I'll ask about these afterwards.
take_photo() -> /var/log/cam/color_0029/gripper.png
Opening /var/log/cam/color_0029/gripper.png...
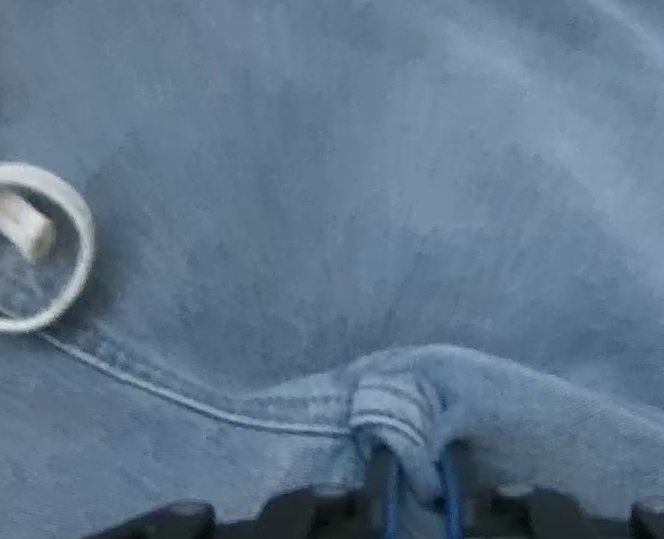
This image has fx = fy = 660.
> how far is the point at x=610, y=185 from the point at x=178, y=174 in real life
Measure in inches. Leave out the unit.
5.1
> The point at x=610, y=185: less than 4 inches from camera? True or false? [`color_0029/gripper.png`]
false
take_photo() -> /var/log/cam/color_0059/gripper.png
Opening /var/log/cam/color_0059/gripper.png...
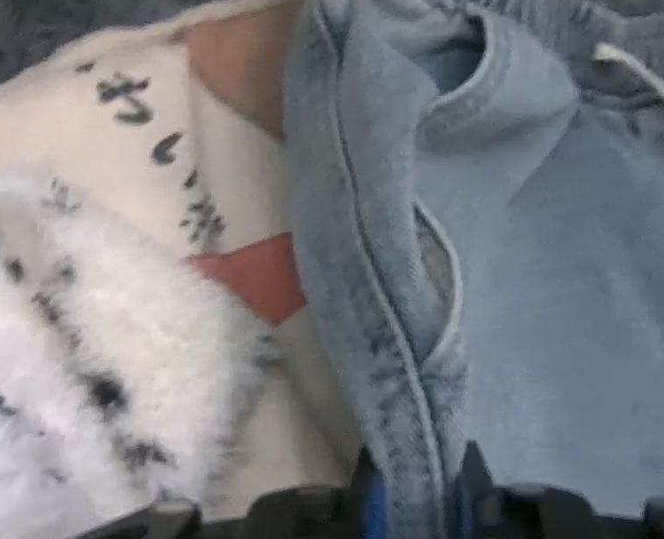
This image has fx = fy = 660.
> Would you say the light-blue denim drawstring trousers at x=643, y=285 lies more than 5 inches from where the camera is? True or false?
true
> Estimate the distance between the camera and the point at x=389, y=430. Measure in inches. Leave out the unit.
5.5
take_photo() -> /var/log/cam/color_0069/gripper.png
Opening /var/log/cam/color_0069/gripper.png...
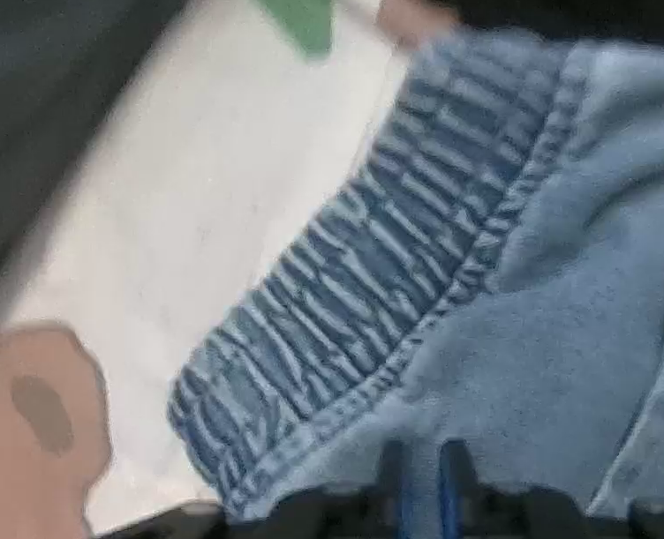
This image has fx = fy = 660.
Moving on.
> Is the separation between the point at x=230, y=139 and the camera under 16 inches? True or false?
true
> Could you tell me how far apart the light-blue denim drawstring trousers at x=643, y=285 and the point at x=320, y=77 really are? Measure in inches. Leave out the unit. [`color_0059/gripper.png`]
6.9
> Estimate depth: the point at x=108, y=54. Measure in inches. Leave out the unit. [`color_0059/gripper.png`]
8.3
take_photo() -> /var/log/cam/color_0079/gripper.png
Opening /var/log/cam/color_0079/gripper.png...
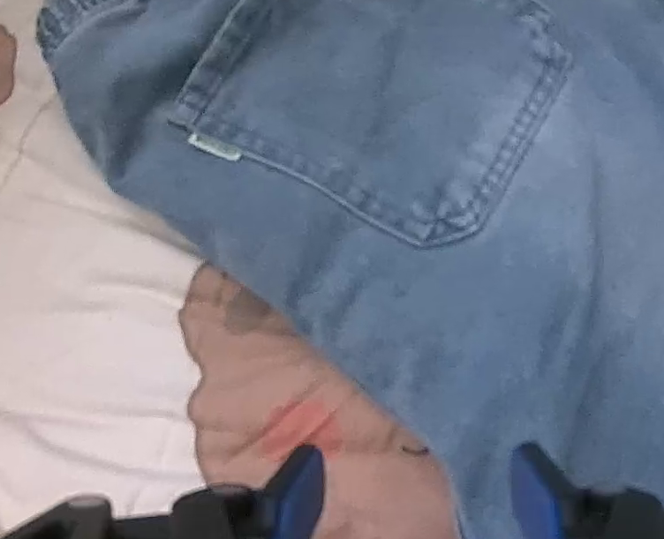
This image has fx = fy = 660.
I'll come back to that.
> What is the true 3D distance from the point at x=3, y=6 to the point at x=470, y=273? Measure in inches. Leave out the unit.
13.5
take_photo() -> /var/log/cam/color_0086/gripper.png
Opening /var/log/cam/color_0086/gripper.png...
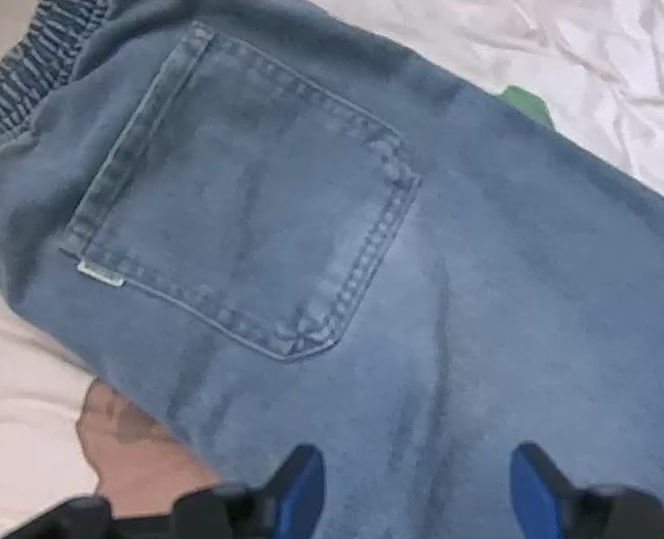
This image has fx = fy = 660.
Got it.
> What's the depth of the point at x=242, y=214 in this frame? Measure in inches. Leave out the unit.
13.4
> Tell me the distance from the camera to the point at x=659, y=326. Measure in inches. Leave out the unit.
13.0
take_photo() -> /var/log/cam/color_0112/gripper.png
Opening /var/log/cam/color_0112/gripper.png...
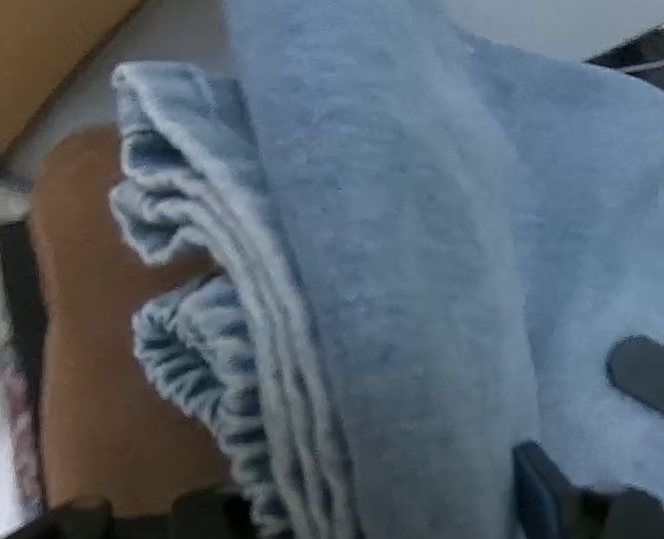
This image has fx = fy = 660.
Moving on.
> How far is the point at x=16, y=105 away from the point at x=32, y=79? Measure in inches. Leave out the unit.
0.8
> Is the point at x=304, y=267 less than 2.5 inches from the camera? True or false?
false
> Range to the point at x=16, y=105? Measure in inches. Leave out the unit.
9.9
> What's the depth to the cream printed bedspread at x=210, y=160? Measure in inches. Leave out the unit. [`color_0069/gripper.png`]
9.6
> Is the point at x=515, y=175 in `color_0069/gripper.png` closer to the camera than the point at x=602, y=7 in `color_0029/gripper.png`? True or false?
true
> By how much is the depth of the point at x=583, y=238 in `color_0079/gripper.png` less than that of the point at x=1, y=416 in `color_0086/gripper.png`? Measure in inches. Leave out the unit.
2.0
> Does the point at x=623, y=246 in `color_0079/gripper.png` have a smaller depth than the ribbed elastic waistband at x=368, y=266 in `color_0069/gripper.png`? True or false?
false
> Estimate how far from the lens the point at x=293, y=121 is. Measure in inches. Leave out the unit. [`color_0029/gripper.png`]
7.5
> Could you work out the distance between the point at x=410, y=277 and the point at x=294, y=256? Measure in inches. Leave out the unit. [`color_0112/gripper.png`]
0.8
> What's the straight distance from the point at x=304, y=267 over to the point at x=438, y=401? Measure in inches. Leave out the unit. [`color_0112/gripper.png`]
1.3
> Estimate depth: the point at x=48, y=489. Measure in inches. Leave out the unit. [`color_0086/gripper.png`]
12.2
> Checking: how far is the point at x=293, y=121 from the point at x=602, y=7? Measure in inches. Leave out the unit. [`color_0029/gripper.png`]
4.9
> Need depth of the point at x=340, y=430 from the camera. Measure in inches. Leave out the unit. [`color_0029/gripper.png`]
6.5
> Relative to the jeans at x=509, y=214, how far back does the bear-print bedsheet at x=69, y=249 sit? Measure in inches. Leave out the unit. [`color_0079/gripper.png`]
1.7
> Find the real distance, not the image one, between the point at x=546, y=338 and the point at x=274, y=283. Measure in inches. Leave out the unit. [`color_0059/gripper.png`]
4.3
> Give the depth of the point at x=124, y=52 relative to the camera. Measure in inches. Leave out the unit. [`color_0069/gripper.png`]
9.5
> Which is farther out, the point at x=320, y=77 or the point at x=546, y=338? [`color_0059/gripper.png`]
point at x=546, y=338
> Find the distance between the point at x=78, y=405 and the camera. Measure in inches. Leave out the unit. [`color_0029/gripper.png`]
6.5
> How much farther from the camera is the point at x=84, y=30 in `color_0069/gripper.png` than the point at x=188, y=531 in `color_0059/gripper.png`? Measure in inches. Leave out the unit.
5.0
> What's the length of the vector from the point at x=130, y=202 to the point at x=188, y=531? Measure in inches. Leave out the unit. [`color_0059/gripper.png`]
5.0
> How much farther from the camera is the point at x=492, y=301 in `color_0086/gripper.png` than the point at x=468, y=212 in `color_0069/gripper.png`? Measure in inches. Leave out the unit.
7.0
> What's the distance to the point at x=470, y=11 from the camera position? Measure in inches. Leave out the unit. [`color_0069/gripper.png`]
9.4
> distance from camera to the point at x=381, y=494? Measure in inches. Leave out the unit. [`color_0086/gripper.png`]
11.1
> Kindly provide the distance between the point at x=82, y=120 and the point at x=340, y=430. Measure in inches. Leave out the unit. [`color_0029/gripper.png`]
4.7
